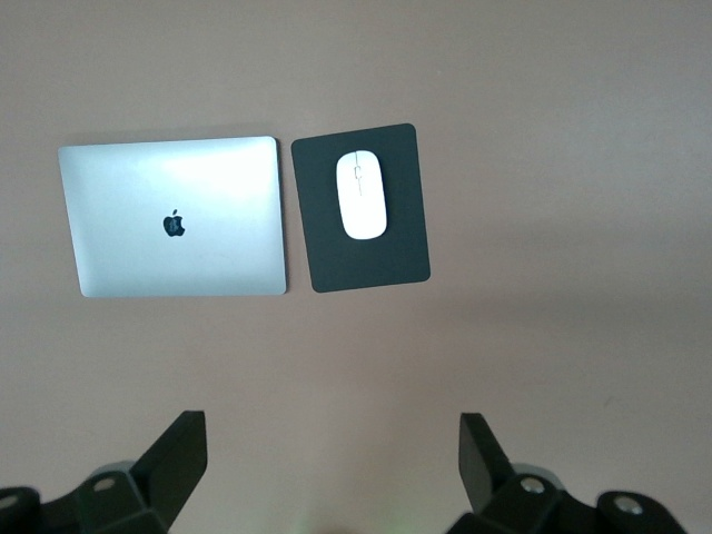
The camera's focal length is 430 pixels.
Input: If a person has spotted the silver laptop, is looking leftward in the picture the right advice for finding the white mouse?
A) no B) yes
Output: A
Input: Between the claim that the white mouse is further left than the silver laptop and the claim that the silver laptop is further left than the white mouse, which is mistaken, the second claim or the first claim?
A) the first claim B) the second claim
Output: A
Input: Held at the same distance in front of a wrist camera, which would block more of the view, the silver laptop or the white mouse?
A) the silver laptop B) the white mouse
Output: A
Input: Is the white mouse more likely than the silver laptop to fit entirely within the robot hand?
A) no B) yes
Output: B
